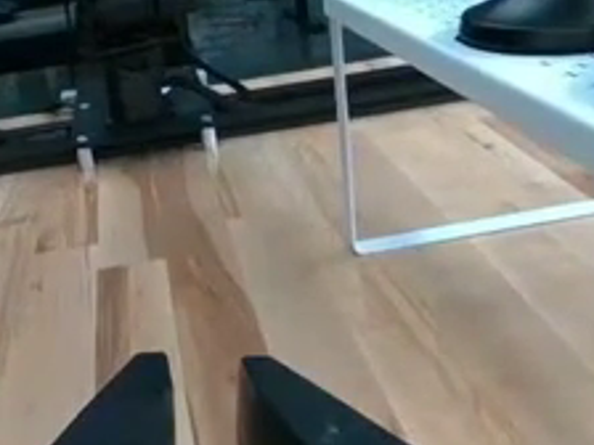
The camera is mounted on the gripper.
Depth reading at the spot at pixel column 157, row 51? Report lengths in millimetres.
729
depth check: the spot at pixel column 157, row 321 beyond the spot at pixel column 346, row 385?
yes
The spot at pixel column 393, row 419 — depth? Report lengths in millimetres.
389
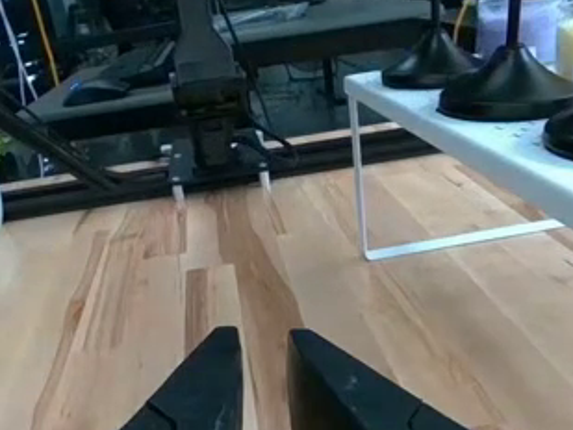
Depth reading at the spot at pixel column 136, row 325? Report lengths in millimetres.
466
depth check: the spot at pixel column 164, row 423 beyond the spot at pixel column 557, row 297?
no
The spot at pixel column 78, row 228 — depth? Report lengths in millimetres.
676
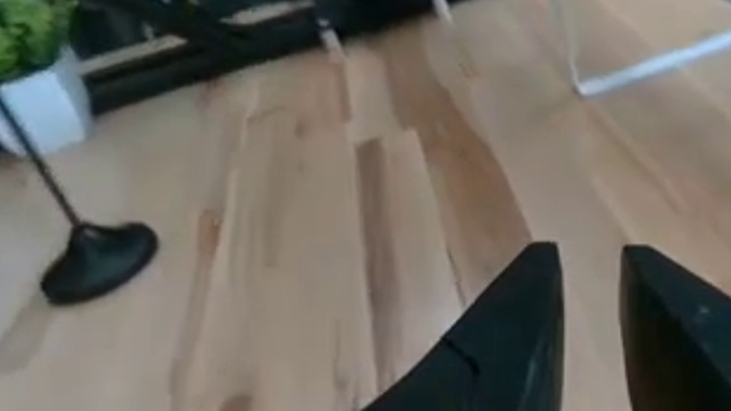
Depth reading at the spot at pixel column 367, row 391? Report lengths in millimetres.
350
depth check: the spot at pixel column 243, row 407 beyond the spot at pixel column 391, row 398?
yes
The spot at pixel column 50, row 228 — depth? Report lengths in millimetres.
597
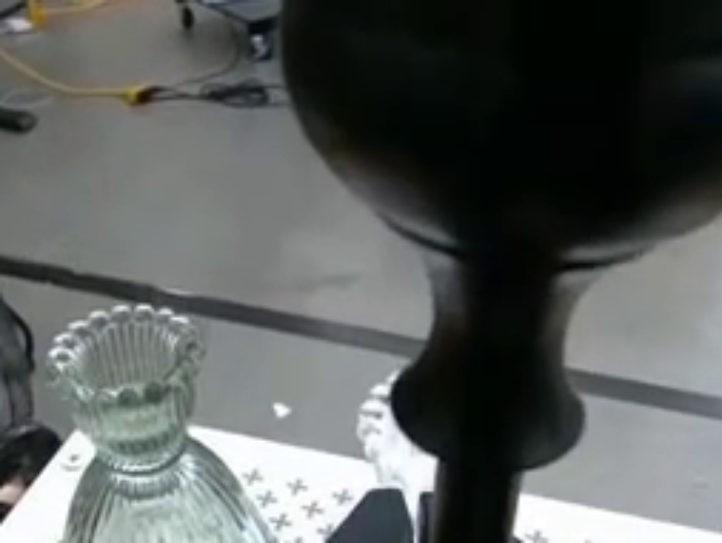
Depth reading at the spot at pixel column 118, row 278? Report lengths in millimetres.
2245
depth check: the spot at pixel column 301, row 507 beyond the spot at pixel column 475, row 70?
yes
The spot at pixel column 378, row 324 — depth? Report lengths in millimetres.
2101
